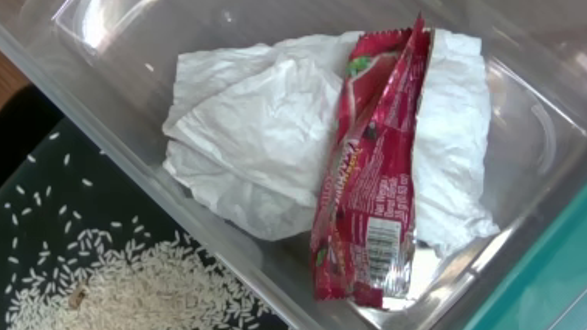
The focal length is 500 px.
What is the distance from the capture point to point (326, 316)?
22.1cm

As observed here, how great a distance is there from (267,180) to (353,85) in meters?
0.06

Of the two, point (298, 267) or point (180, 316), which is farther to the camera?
point (180, 316)

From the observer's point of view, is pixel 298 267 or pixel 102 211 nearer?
pixel 298 267

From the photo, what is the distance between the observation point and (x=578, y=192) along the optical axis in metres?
0.28

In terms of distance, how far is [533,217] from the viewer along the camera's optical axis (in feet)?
0.94

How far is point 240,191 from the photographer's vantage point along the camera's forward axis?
9.25 inches

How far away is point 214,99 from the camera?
0.768 feet

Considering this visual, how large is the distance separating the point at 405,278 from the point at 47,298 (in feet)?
0.69

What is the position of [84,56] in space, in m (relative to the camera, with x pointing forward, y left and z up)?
(0.299, 0.129, 0.067)

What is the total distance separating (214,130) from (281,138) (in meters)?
0.03

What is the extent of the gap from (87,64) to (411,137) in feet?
0.64

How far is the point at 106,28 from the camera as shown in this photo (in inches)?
11.93

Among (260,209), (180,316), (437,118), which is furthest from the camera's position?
(180,316)

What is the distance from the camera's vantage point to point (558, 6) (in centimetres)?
23.9

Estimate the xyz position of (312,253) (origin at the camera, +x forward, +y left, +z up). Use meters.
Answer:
(0.210, -0.007, -0.037)

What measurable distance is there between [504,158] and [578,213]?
0.05 meters

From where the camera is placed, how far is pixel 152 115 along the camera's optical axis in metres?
0.30

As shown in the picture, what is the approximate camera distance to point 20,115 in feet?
0.89

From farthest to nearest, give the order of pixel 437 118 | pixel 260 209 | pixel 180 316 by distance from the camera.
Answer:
pixel 180 316
pixel 437 118
pixel 260 209

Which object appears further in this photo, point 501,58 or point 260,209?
point 501,58

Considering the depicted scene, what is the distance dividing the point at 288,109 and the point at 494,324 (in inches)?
6.45

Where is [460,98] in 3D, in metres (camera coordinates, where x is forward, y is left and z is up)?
(0.273, -0.087, 0.035)
